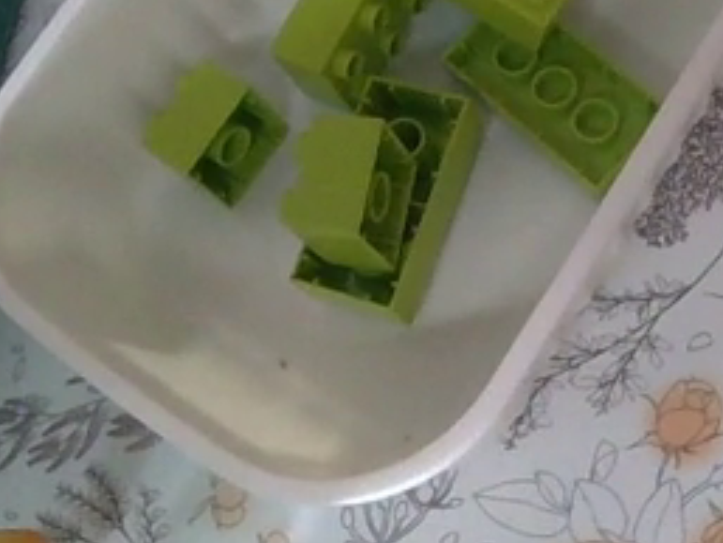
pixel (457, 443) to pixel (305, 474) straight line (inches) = 1.6
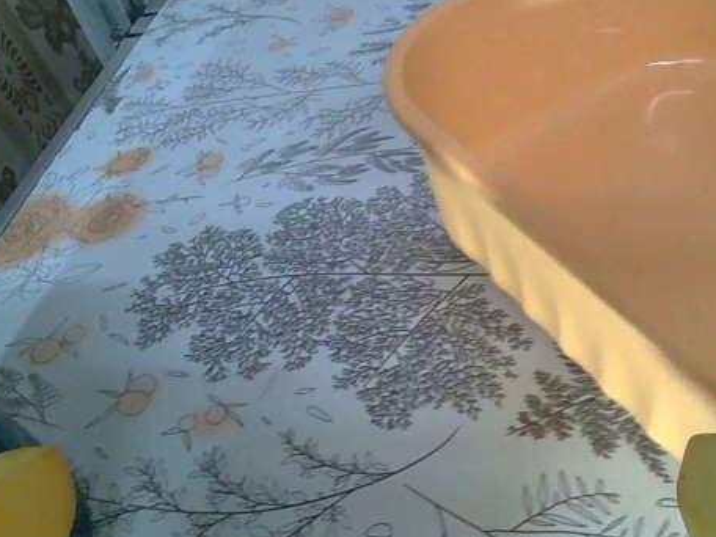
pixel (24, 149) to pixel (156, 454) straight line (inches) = 11.4
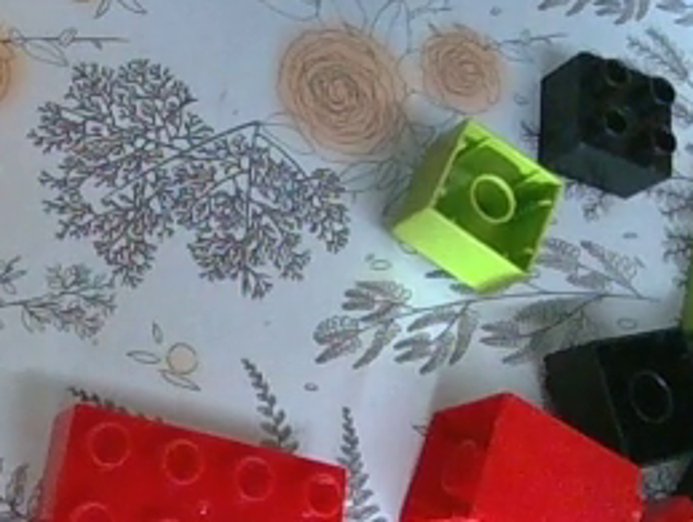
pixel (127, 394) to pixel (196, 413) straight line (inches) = 0.7
